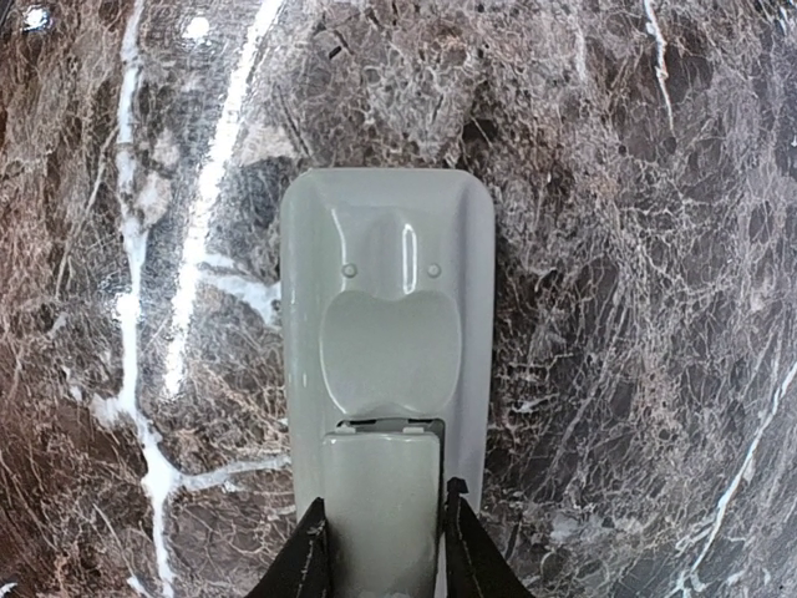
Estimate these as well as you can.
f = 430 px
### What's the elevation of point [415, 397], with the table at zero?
It's 2 centimeters up.

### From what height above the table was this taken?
It's 11 centimeters up.

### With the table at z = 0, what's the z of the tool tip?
The tips are 2 centimeters up.

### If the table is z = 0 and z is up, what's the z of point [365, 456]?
It's 3 centimeters up.

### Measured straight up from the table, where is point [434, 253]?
It's 2 centimeters up.

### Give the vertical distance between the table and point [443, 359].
It's 2 centimeters up.

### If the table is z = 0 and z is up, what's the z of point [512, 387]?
Its height is 0 centimeters.

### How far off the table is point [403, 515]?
Its height is 3 centimeters.

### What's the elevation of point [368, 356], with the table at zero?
It's 2 centimeters up.

